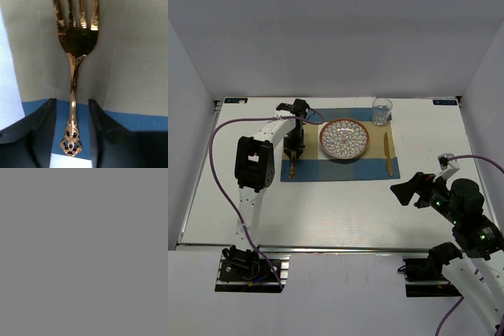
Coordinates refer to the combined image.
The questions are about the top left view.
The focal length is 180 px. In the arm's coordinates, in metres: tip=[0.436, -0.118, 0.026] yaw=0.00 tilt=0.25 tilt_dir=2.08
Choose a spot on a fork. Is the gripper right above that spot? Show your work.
Fork: at (74, 39)
Going straight down, the gripper lands at: (72, 98)
Gap right in the image ~ 0.002 m
Gap up in the image ~ 0.054 m
Image right, in the arm's axes = (cos(yaw), sin(yaw)) = (cos(0.00), sin(0.00)) = (1.000, 0.000)
Image up, in the arm's axes = (-sin(yaw), cos(yaw)) = (0.000, 1.000)
Move = gap right * image right + gap up * image up = 0.002 * (1.000, 0.000) + 0.054 * (0.000, 1.000) = (0.002, 0.054) m
New position = tip + move = (0.436, -0.118) + (0.002, 0.054) = (0.438, -0.064) m
Length of the move = sqrt(0.002**2 + 0.054**2) = 0.054 m
Lined up (within 0.02 m)? 0.054 >= 0.02, so no
